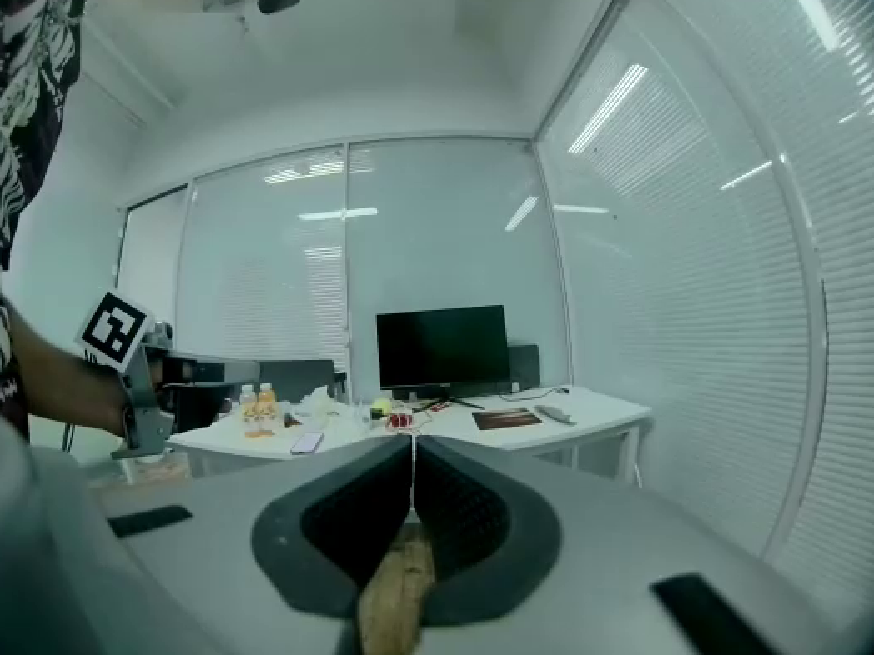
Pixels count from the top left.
Input: Can you estimate how wide the monitor @ (442, 349) actually is? Reply in plain English.
Output: roughly 357 mm
Input: How far does the camera sit from the monitor @ (442, 349)? Reply in plain English.
Output: Maybe 1173 mm.
Input: If you measured the monitor @ (442, 349) with a tape, what would you get along its longest side? Reply in plain English.
Output: Probably 615 mm.
